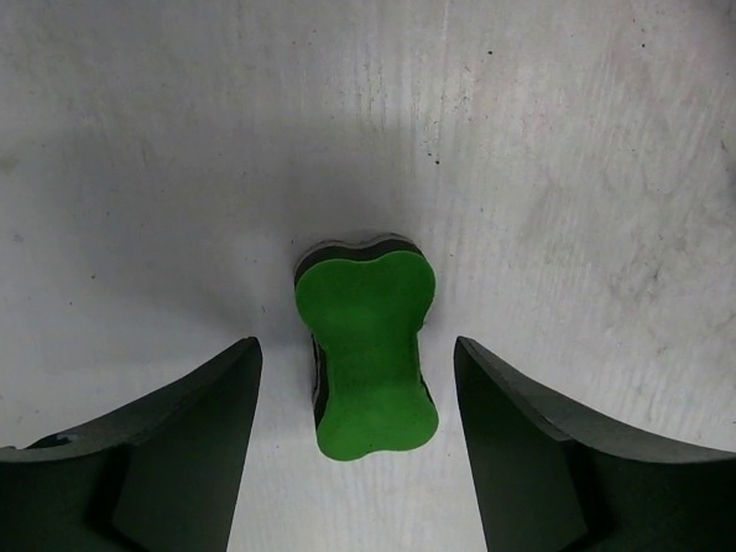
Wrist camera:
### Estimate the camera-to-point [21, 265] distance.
13.5 centimeters.

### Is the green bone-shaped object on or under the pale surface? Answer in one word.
On

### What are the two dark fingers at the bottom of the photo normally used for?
They are used for gripping and picking things up.

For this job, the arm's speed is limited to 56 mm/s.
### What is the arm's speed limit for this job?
The arm's speed limit is 56 mm/s.

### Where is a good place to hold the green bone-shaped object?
Hold it gently by the sides of its narrow middle.

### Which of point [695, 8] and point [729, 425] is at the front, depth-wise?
Point [695, 8].

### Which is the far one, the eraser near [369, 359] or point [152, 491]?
The eraser near [369, 359].

